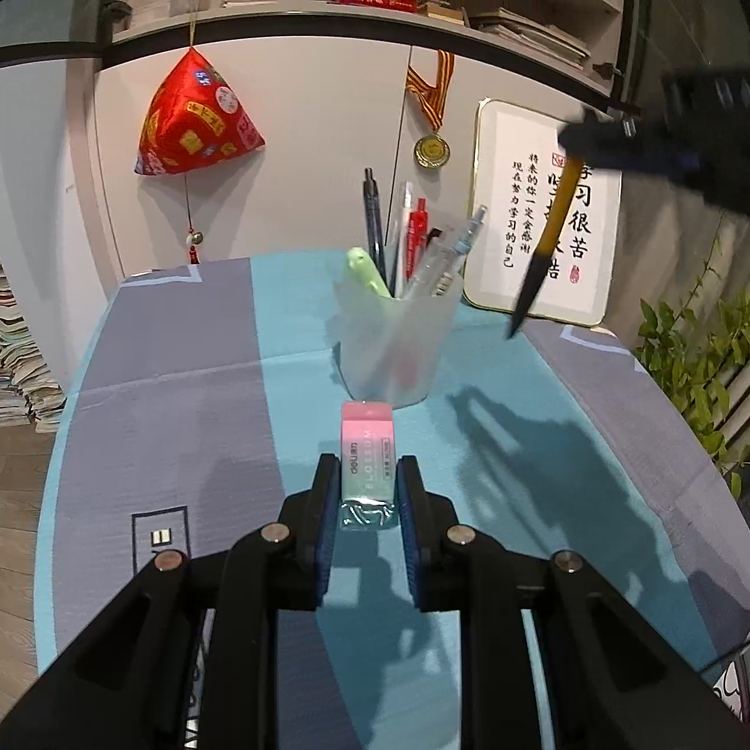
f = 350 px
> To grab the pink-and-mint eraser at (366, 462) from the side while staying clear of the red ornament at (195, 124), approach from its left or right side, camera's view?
right
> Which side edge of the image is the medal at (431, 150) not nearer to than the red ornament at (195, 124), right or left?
left
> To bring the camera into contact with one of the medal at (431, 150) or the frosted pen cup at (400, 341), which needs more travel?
the medal
